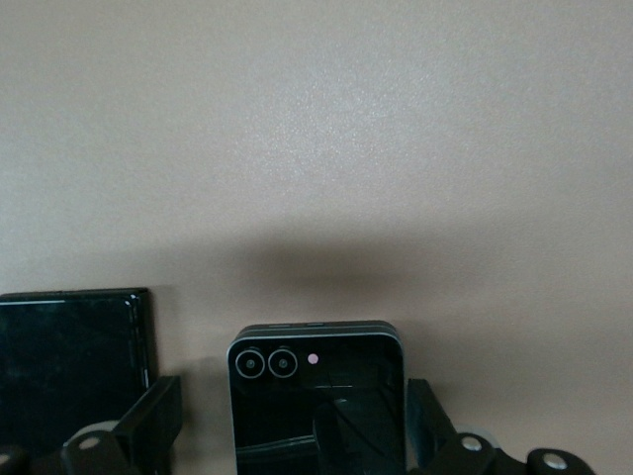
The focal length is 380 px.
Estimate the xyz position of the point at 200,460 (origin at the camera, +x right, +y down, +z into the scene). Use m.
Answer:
(-0.055, 0.101, 0.176)

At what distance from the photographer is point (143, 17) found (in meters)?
0.153

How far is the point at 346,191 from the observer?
0.158 metres

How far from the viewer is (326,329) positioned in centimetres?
15.7

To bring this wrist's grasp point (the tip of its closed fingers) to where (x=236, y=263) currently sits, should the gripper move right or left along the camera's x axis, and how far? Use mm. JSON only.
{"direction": "left", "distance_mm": 25}

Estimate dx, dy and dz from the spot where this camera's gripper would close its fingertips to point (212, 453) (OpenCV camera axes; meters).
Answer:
(-0.039, 0.035, 0.011)

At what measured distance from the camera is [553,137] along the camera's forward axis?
0.152m

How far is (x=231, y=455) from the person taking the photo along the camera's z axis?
17.5cm

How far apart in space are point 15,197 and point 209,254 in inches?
3.48

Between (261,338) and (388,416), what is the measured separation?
0.060m

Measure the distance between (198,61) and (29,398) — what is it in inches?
6.36

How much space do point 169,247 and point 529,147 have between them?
0.155m

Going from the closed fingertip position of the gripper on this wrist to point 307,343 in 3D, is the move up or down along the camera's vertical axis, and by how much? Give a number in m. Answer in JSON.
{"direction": "up", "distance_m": 0.022}

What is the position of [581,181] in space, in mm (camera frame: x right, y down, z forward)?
(106, -24, 154)

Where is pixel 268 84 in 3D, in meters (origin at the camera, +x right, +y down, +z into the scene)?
(-0.021, -0.064, 0.155)

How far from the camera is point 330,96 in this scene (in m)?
0.154

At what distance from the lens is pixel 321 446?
156 mm

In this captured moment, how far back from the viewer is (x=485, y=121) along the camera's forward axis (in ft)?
0.502

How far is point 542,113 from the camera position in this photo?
5.97 inches

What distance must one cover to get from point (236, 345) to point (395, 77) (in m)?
0.124

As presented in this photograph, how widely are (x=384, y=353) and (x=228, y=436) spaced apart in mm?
84

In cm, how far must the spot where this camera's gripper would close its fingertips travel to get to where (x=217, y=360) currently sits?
3.7
